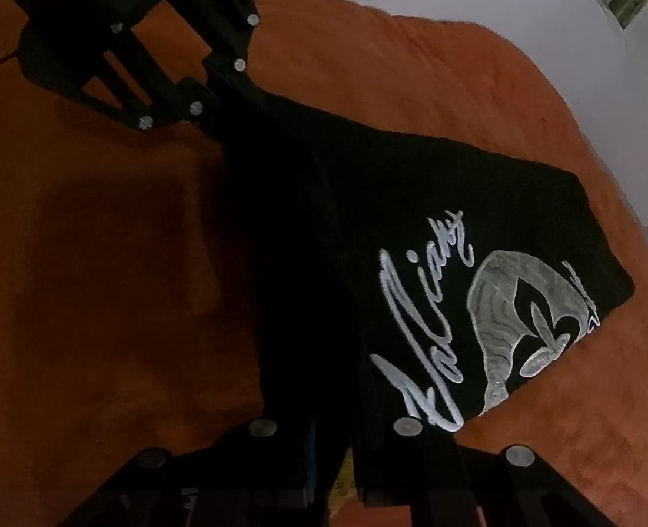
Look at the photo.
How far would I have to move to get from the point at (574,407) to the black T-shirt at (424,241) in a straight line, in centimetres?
22.6 centimetres

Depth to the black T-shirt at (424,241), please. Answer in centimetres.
25.1 centimetres

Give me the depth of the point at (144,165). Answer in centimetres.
20.7 centimetres

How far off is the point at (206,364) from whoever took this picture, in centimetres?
16.7 centimetres

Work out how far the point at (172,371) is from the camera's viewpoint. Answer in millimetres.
159 millimetres

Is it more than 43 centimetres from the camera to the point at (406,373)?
no

